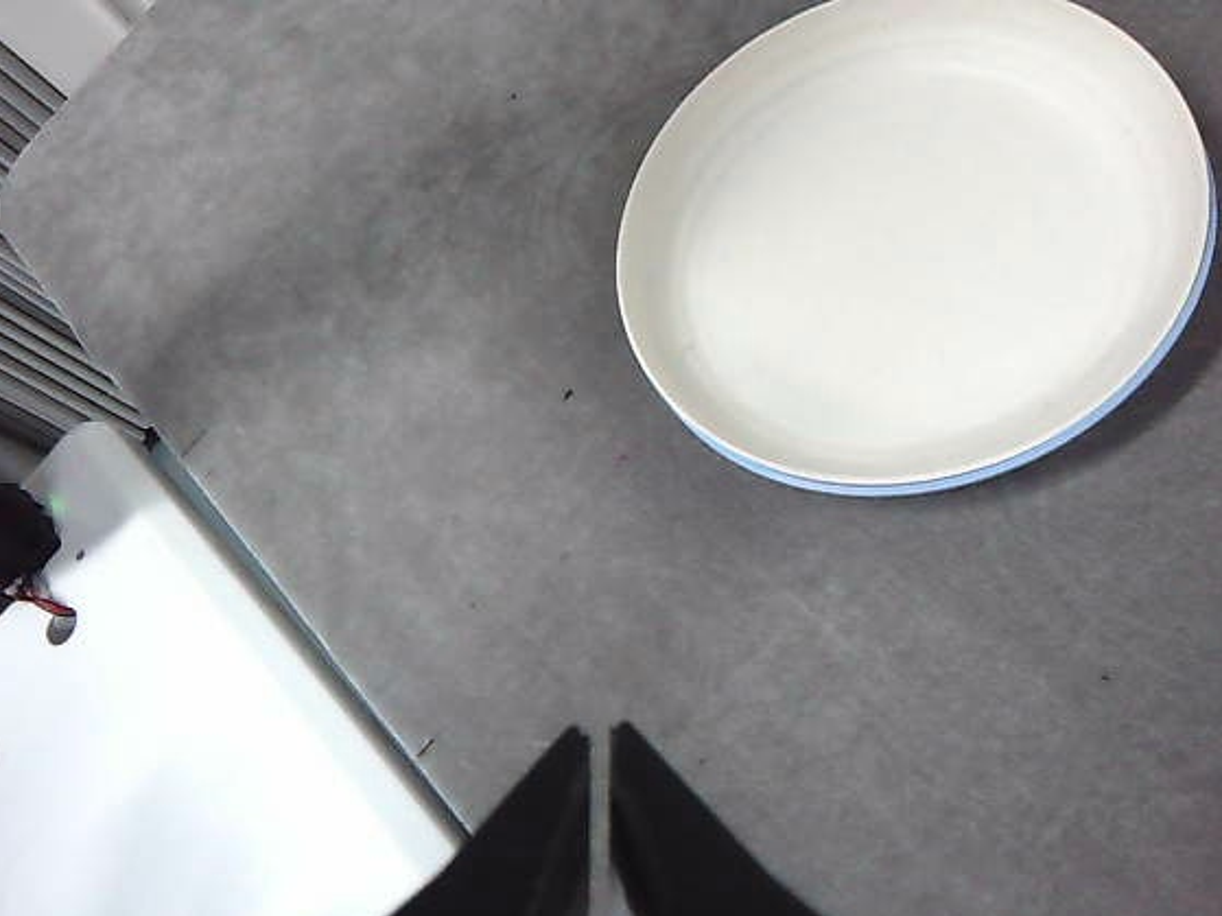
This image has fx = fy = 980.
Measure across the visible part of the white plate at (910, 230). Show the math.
Actual size ≈ 20.5 cm
Opposite edges: (617, 249), (1212, 249)
Apparent size = 1212 - 617 = 595 px
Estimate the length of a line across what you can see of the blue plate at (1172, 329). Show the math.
Actual size ≈ 20.5 cm
Opposite edges: (617, 248), (1212, 248)
Apparent size = 1212 - 617 = 595 px
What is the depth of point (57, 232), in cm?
62.1
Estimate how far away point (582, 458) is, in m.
0.410
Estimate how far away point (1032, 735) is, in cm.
30.6
